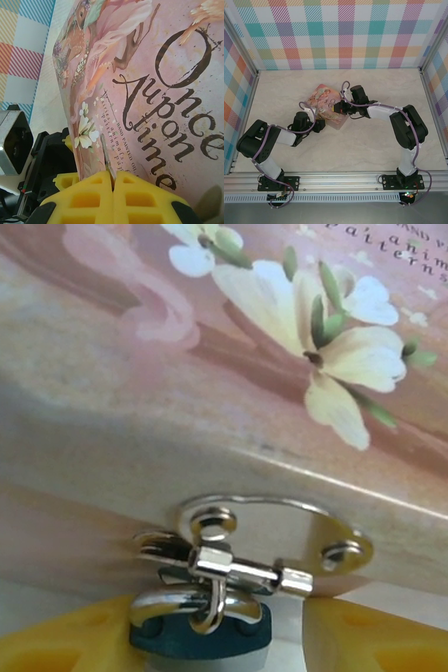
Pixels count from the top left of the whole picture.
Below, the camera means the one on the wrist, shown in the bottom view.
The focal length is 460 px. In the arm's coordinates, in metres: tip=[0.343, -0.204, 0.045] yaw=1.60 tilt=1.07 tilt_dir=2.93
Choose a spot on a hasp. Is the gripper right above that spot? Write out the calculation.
Hasp: pixel (258, 550)
Where the gripper would land: (226, 619)
Error right in the image ≈ -0.010 m (as if seen from straight overhead; perspective puts the point's pixel right of the landing spot)
Error up in the image ≈ 0.001 m
Image right, in the arm's axes = (cos(yaw), sin(yaw)) = (cos(1.60), sin(1.60)) = (-0.029, 1.000)
Image up, in the arm's axes = (-sin(yaw), cos(yaw)) = (-1.000, -0.029)
Move = error right · image right + error up · image up = -0.010 · (-0.029, 1.000) + 0.001 · (-1.000, -0.029) = (-0.001, -0.010) m
New position = tip + move = (0.343, -0.204) + (-0.001, -0.010) = (0.342, -0.214) m
Distance to move = √((-0.001)² + (-0.010)²) = 0.010 m
Lined up (within 0.02 m)? 0.010 < 0.02, so yes
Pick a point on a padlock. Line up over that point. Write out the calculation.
Padlock: pixel (199, 639)
Where the gripper would land: (226, 619)
Error right in the image ≈ -0.010 m
Error up in the image ≈ -0.007 m
Image right, in the arm's axes = (cos(yaw), sin(yaw)) = (cos(1.60), sin(1.60)) = (-0.029, 1.000)
Image up, in the arm's axes = (-sin(yaw), cos(yaw)) = (-1.000, -0.029)
Move = error right · image right + error up · image up = -0.010 · (-0.029, 1.000) + (-0.007) · (-1.000, -0.029) = (0.007, -0.010) m
New position = tip + move = (0.343, -0.204) + (0.007, -0.010) = (0.350, -0.214) m
Distance to move = √(0.007² + (-0.010)²) = 0.012 m
Lined up to begin with (within 0.02 m)? 0.012 < 0.02, so yes
